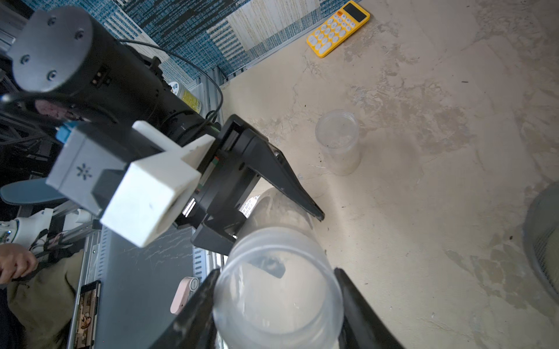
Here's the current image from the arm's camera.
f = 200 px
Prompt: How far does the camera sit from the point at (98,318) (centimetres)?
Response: 54.2 cm

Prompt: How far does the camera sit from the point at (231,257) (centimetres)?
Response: 8.3 cm

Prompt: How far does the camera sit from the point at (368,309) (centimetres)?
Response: 7.1 cm

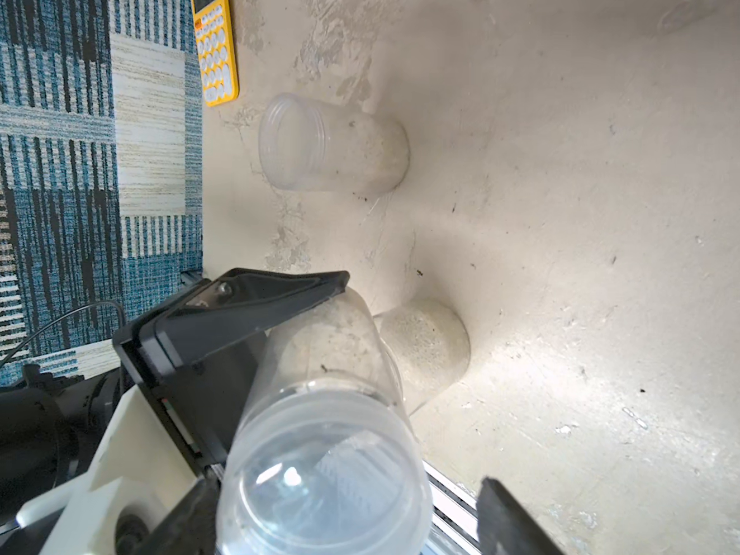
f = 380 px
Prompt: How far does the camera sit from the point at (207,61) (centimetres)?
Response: 53.4 cm

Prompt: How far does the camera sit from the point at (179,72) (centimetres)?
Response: 62.0 cm

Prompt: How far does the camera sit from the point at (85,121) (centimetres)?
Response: 54.4 cm

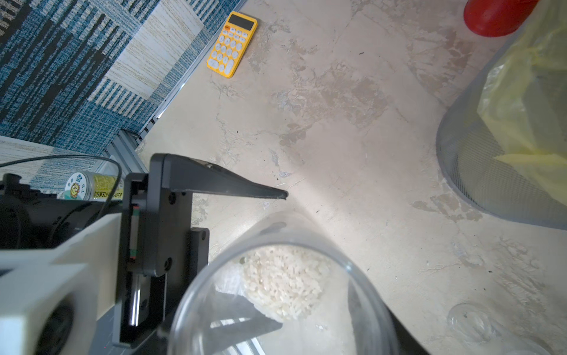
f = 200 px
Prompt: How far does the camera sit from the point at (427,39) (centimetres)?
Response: 36.5 cm

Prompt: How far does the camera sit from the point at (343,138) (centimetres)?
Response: 38.7 cm

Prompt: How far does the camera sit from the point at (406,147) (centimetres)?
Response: 35.2 cm

